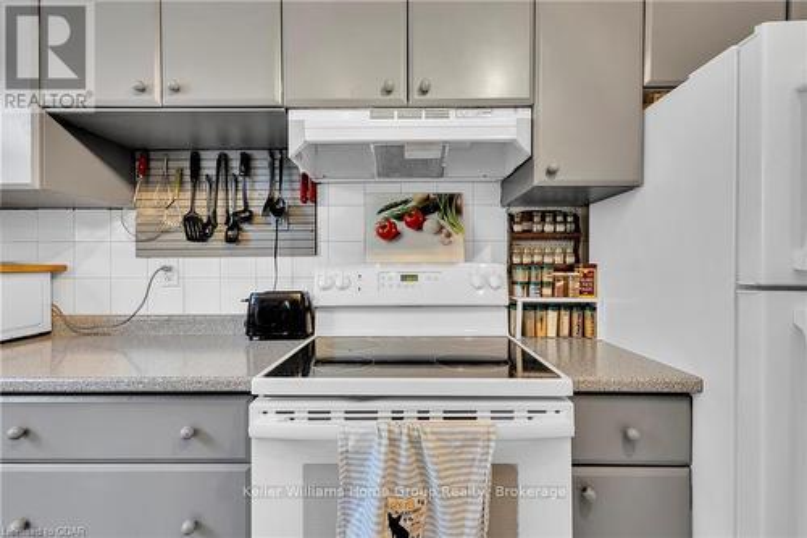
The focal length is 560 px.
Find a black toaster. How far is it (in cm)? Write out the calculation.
Pixel: (280, 315)
Edge pixels: (247, 317), (312, 314)
Apparent span = sqrt((312 - 247)**2 + (317 - 314)**2) = 65 px
True span ~ 21.7 cm
Depth = focal length * true span / apparent span = 560 * 21.7 / 65 = 187.0 cm
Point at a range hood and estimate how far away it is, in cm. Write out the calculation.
Pixel: (412, 144)
Edge pixels: (289, 144), (531, 141)
Apparent span = sqrt((531 - 289)**2 + (144 - 141)**2) = 242 px
True span ~ 71.3 cm
Depth = focal length * true span / apparent span = 560 * 71.3 / 242 = 165.0 cm
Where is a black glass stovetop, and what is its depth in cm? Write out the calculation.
Pixel: (410, 359)
Edge pixels: (271, 369), (556, 375)
Apparent span = sqrt((556 - 271)**2 + (375 - 369)**2) = 285 px
True span ~ 82.4 cm
Depth = focal length * true span / apparent span = 560 * 82.4 / 285 = 161.9 cm
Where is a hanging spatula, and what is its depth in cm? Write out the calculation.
Pixel: (192, 215)
Edge pixels: (194, 152), (194, 241)
Apparent span = 241 - 152 = 89 px
True span ~ 32.2 cm
Depth = focal length * true span / apparent span = 560 * 32.2 / 89 = 202.6 cm
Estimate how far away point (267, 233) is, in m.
2.036
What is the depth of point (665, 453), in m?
1.403
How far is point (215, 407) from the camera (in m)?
1.402
